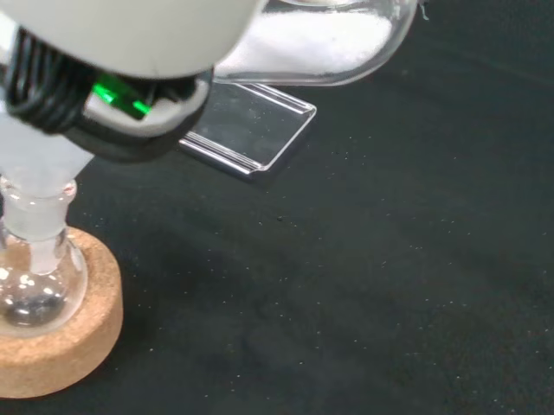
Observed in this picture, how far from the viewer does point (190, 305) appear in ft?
0.902

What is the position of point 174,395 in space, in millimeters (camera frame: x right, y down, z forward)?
(-47, 85, 241)

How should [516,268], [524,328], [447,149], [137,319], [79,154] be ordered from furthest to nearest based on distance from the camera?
[447,149] → [516,268] → [524,328] → [137,319] → [79,154]

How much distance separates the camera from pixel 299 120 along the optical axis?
402mm

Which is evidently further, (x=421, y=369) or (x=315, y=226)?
(x=315, y=226)

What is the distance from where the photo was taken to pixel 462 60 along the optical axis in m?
0.528

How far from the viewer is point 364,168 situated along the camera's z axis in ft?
1.252

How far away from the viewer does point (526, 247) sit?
35.1 centimetres

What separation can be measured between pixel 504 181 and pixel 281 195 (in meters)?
0.174

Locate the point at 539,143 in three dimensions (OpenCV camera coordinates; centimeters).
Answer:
(21.7, -5.4, 44.5)

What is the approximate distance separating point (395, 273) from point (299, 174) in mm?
97

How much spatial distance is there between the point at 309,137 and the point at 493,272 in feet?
0.520

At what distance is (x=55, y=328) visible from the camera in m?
0.222

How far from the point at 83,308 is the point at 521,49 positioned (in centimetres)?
53.0

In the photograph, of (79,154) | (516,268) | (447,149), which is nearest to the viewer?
(79,154)

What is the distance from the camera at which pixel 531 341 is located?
0.297 meters

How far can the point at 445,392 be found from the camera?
0.871 ft

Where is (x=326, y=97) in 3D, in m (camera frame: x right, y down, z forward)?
(0.039, -0.093, 0.439)

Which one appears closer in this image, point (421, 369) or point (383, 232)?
point (421, 369)

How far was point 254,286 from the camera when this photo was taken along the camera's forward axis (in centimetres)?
29.0

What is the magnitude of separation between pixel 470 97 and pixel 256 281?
298 mm

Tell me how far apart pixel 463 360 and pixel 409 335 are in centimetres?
3.0

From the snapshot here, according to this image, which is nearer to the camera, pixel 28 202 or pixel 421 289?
pixel 28 202
